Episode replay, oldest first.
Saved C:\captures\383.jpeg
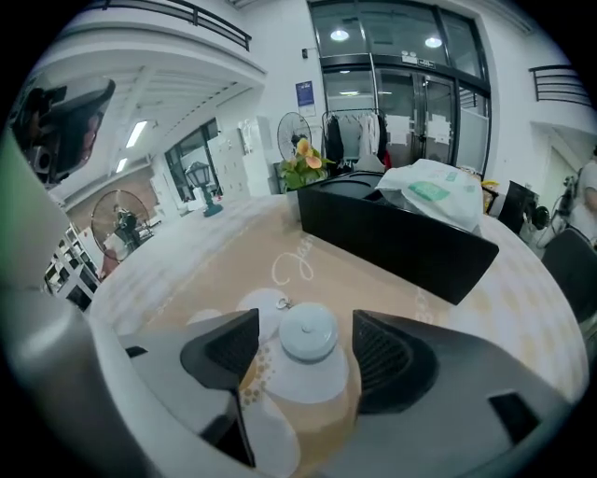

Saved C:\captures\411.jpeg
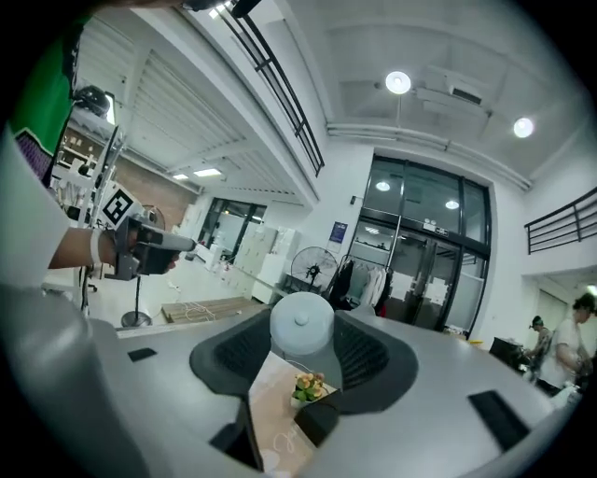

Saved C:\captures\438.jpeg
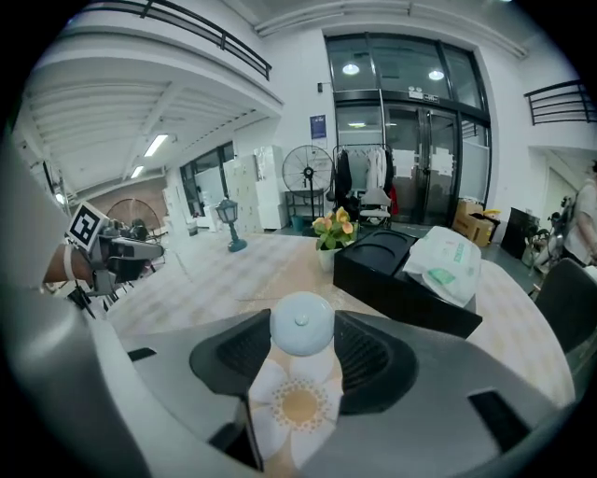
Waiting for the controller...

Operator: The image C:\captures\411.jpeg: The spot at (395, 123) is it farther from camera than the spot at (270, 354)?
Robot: Yes
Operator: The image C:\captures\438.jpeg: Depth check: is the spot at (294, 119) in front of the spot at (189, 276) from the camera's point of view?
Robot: No
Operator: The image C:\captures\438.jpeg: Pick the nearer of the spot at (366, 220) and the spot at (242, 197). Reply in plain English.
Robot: Of the two, the spot at (366, 220) and the spot at (242, 197), the one nearest the camera is the spot at (366, 220).
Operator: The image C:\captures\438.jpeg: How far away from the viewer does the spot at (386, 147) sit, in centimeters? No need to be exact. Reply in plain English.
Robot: The distance between the lens and the spot at (386, 147) is 210 cm.
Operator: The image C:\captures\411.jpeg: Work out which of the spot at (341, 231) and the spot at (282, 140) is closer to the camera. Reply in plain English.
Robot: In the comparison between the spot at (341, 231) and the spot at (282, 140), the closer to the camera is the spot at (282, 140).
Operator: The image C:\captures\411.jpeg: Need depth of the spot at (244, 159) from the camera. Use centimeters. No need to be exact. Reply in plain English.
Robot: From the lens, the spot at (244, 159) is about 262 cm away.
